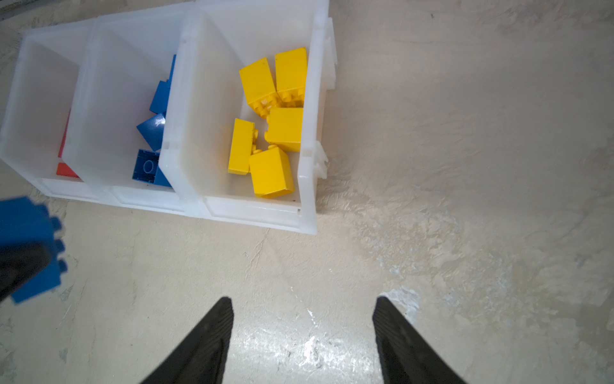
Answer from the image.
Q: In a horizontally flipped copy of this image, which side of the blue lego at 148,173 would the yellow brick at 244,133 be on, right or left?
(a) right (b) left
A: b
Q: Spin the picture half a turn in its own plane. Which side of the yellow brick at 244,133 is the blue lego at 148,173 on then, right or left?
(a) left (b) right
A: b
